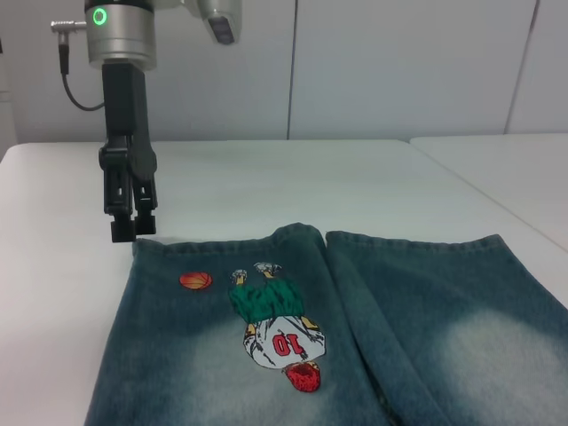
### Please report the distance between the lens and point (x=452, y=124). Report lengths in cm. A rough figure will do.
91 cm

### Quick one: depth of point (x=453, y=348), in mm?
401 mm

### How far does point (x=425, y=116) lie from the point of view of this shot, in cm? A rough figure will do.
89 cm

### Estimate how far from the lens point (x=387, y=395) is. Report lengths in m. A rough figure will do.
0.33 m

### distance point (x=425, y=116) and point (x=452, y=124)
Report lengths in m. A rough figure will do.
0.05 m

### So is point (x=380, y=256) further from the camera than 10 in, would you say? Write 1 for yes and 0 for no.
1

